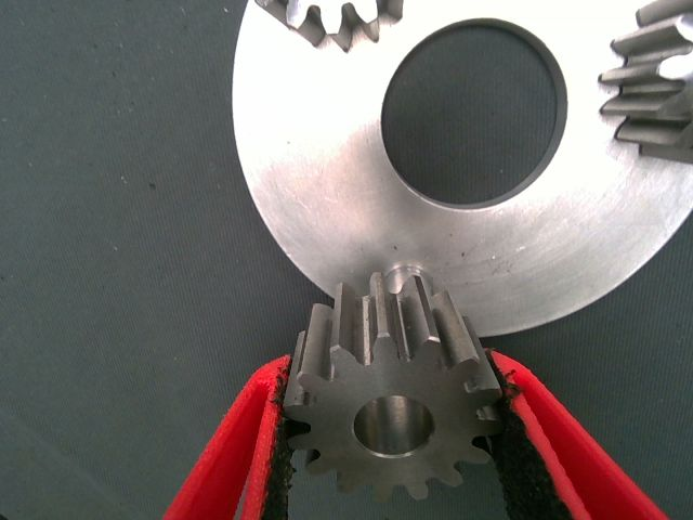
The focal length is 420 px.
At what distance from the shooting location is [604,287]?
0.13m

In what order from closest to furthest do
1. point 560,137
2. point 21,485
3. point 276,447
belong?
point 276,447 < point 560,137 < point 21,485

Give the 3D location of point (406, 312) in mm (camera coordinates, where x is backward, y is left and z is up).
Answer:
(-85, -12, -9)

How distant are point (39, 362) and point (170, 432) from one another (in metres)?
0.06

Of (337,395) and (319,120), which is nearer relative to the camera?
(337,395)

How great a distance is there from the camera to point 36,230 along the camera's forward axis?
14.5 centimetres

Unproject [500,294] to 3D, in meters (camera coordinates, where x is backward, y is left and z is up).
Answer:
(-0.133, -0.049, -0.008)

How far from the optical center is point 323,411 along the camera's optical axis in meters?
0.08

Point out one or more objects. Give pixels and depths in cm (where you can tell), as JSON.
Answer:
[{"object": "silver planetary gear", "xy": [391, 421], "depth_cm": 8.8}, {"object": "shiny carrier disc", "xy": [315, 163], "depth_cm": 12.2}, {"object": "carrier pin", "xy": [407, 271]}]

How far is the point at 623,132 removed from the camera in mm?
110

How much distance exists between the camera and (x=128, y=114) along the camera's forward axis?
129 mm

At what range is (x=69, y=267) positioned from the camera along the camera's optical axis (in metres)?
0.15

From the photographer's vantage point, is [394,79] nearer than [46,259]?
Yes

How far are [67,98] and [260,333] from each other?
98 millimetres

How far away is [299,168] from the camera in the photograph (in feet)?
0.40

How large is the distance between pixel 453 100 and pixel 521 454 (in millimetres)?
94

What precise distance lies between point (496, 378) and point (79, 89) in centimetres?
14.3

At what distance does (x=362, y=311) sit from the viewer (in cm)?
8.7
